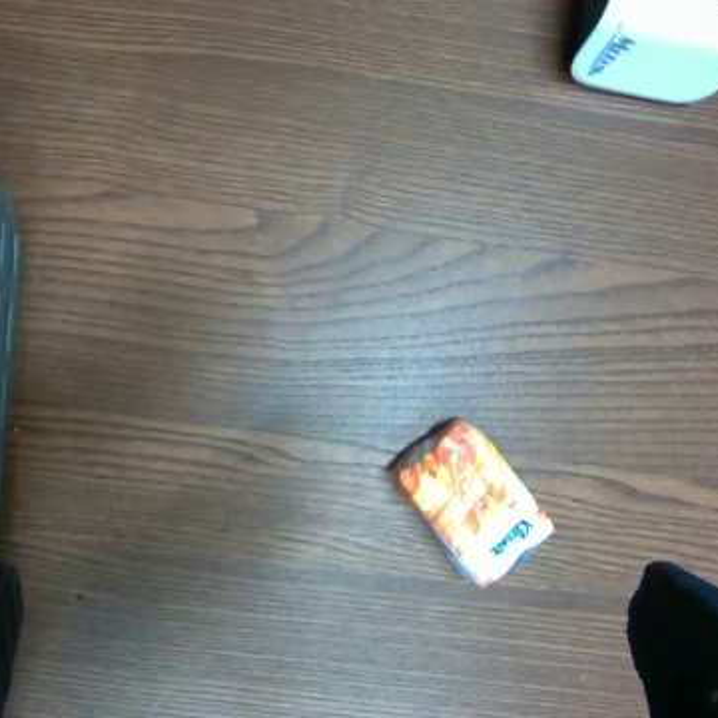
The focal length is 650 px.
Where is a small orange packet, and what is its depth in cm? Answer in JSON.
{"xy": [465, 489], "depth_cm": 33.7}
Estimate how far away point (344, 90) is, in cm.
37.4
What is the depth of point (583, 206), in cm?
38.2
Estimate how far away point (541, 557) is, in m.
0.37
